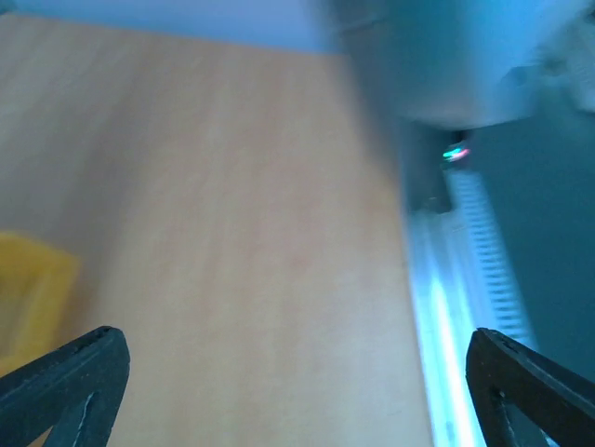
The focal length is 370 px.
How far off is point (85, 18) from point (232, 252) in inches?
23.24

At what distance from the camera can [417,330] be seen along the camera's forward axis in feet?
1.36

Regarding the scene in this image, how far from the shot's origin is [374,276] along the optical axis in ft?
1.48

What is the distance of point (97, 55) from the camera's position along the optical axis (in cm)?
63.0

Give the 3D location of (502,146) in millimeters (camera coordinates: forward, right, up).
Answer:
(618, 356, 127)

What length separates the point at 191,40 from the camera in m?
0.69

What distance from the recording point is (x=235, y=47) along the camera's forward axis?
0.69 metres

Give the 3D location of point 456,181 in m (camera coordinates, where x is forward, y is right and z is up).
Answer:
(0.556, 0.248, 0.061)

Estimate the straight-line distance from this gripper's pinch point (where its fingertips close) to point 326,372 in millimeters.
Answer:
310

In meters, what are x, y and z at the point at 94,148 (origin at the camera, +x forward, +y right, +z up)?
(0.510, -0.282, 0.102)

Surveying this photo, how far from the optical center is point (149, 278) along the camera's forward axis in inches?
16.19

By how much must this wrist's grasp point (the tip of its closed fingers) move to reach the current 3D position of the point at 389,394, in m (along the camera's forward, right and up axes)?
(0.277, 0.097, -0.145)

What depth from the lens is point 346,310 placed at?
420 mm

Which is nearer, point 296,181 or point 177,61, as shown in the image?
point 296,181

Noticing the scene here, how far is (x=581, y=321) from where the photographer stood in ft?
1.46

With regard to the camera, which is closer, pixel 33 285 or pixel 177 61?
pixel 33 285

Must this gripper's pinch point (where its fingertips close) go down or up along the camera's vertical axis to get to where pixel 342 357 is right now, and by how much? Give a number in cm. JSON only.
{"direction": "down", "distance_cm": 11.2}

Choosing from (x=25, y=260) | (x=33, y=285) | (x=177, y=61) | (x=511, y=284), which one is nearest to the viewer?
(x=25, y=260)

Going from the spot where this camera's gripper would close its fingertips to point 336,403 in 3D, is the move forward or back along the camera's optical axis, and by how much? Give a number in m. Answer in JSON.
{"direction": "forward", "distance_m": 0.266}

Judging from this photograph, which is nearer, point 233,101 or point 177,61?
point 233,101

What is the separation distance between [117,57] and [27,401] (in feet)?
2.31

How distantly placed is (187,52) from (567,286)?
70.8 centimetres

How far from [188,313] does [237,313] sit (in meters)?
0.05

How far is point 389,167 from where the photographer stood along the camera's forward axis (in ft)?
1.84

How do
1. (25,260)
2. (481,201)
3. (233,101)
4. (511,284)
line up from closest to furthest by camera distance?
1. (25,260)
2. (511,284)
3. (481,201)
4. (233,101)

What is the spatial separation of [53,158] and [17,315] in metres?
0.22

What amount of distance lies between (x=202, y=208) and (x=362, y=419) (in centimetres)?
30.6
